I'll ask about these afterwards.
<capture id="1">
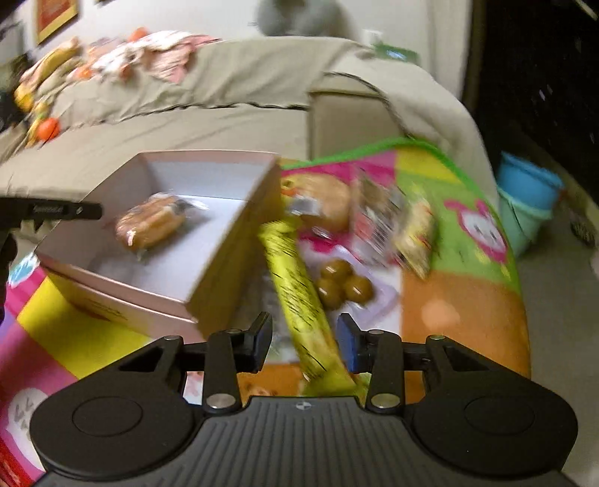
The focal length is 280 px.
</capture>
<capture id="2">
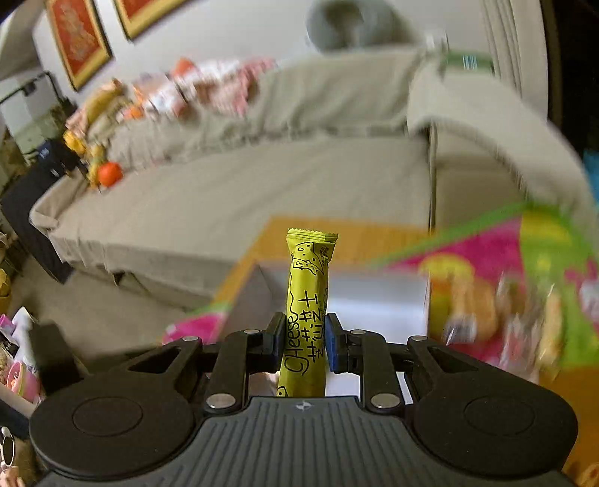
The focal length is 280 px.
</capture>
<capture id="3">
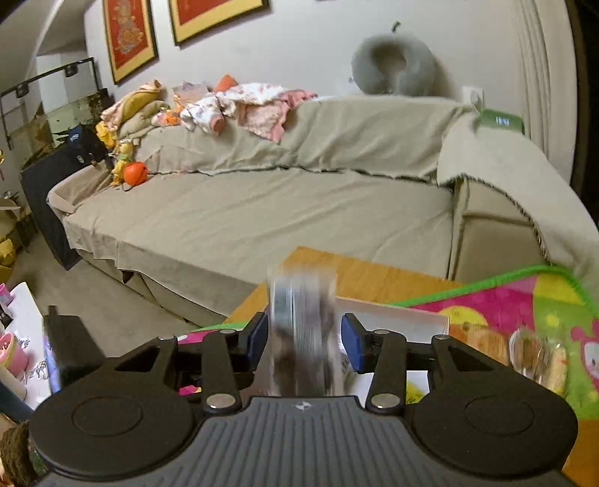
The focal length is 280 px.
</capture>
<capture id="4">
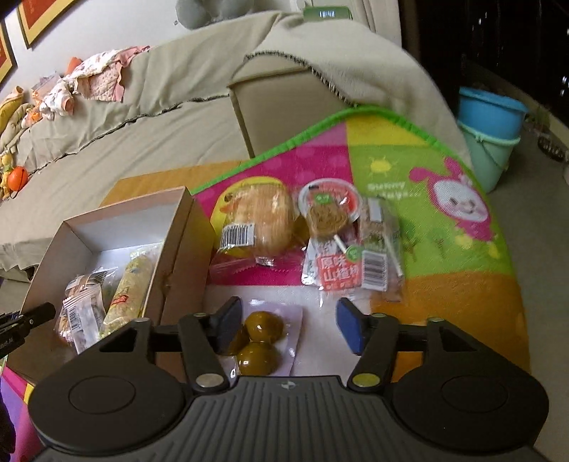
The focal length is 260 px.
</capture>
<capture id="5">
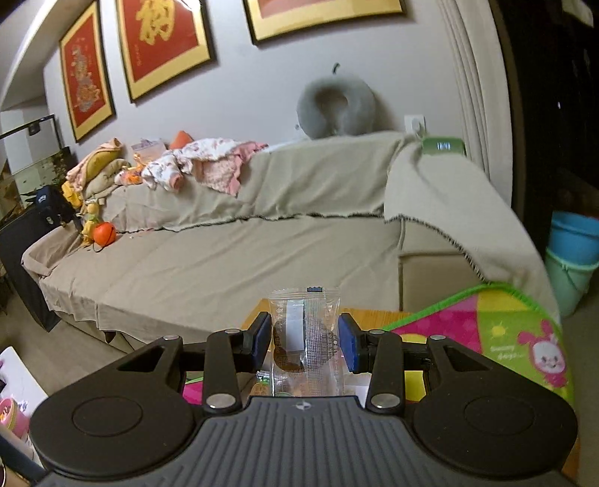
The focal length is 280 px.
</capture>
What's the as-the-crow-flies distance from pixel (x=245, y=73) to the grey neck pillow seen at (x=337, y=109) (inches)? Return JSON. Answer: {"value_in": 19.2}
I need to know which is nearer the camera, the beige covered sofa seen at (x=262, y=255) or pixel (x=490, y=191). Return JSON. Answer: {"value": "pixel (x=490, y=191)"}
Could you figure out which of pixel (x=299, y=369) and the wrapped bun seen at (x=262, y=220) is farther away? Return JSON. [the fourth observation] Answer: {"value": "wrapped bun seen at (x=262, y=220)"}
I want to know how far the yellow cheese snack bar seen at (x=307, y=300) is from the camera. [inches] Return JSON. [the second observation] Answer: {"value_in": 4.8}
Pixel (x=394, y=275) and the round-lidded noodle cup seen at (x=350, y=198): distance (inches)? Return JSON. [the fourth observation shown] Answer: {"value_in": 3.5}
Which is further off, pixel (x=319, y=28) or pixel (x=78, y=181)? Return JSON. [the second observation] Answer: {"value": "pixel (x=78, y=181)"}
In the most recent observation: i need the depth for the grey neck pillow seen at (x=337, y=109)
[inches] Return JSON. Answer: {"value_in": 40.5}
